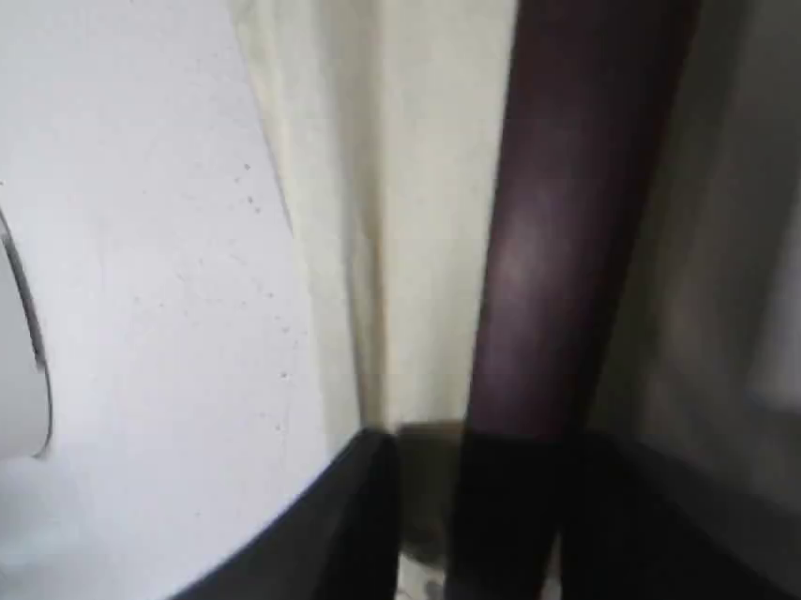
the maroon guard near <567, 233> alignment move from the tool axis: 0.8 centimeters right; 4.5 centimeters up
